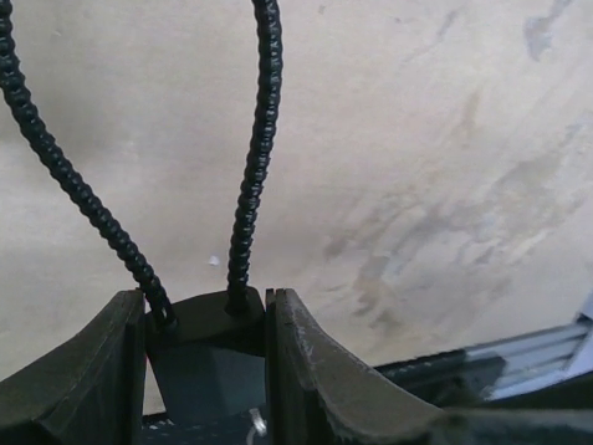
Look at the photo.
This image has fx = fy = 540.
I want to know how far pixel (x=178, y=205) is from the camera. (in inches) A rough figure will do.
9
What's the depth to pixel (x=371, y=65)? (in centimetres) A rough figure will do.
25
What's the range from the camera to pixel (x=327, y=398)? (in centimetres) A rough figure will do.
8
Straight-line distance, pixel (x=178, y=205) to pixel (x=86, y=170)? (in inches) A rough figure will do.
2
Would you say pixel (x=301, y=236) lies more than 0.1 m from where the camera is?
Yes.
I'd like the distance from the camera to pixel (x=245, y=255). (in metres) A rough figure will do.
0.14
